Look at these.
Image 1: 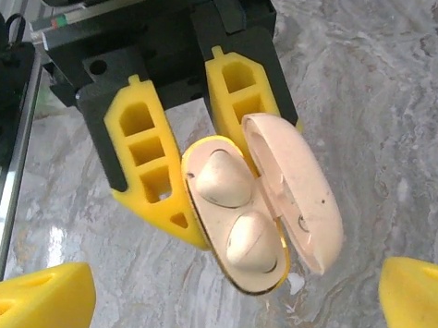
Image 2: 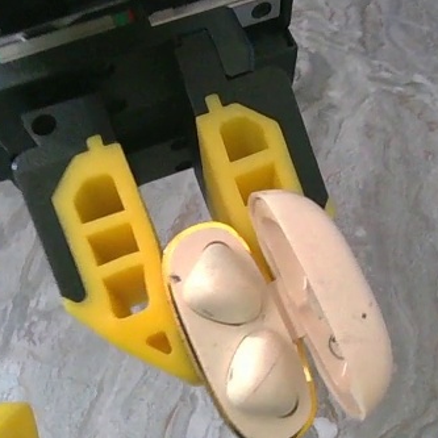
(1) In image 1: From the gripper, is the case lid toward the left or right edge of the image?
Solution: Right.
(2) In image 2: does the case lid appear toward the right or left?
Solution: Right.
